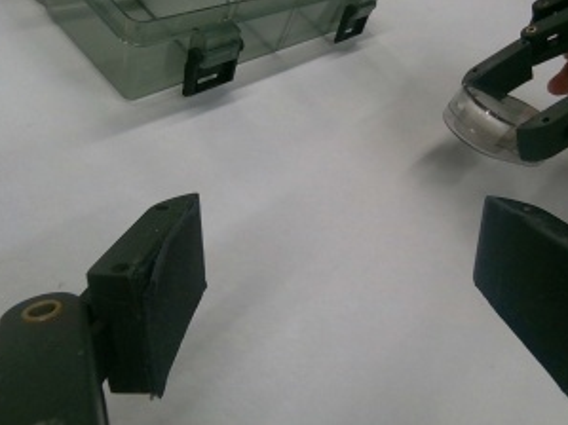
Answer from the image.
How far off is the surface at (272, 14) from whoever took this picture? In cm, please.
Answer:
About 19.6 centimeters.
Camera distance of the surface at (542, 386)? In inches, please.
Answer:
7.1 inches, roughly.
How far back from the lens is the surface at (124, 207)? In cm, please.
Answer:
It's roughly 15.4 centimeters from the lens.
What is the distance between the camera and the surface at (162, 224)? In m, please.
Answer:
0.084 meters from the camera.
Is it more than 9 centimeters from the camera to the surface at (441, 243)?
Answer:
yes
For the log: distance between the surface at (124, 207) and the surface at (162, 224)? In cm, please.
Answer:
Around 7.8 centimeters, point to point.
